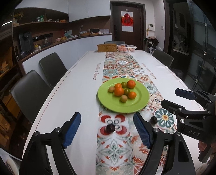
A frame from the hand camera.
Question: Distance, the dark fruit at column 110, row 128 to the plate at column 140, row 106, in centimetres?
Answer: Approximately 13.5 centimetres.

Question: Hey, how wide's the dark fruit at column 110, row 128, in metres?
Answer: Close to 0.027 metres.

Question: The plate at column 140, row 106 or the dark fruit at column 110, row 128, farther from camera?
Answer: The plate lies farther out.

